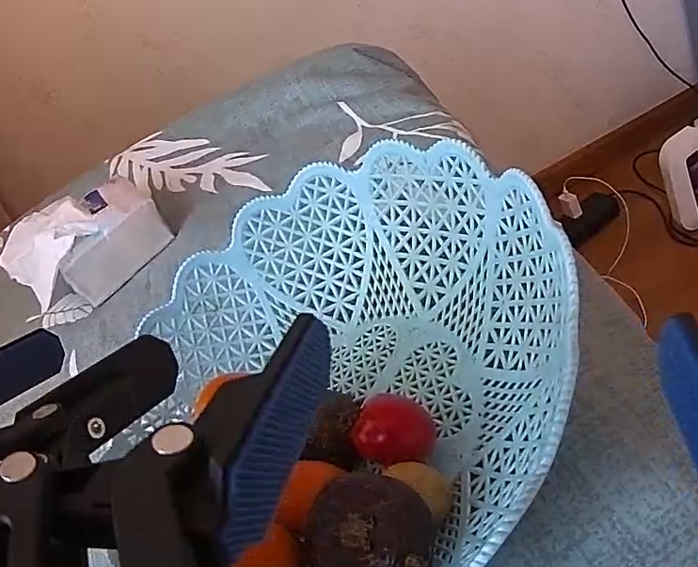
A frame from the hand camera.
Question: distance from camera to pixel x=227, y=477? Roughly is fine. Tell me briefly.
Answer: Pixel x=227, y=477 sits 8 cm from the camera.

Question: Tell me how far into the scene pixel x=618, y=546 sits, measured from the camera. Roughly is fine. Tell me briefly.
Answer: The image puts pixel x=618, y=546 at a depth of 15 cm.

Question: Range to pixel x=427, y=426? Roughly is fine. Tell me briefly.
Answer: Judging by eye, pixel x=427, y=426 is 20 cm from the camera.

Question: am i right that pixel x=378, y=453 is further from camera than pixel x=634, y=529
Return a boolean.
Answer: true

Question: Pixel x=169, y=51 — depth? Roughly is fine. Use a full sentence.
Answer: From the viewpoint of this photo, pixel x=169, y=51 is 109 cm away.

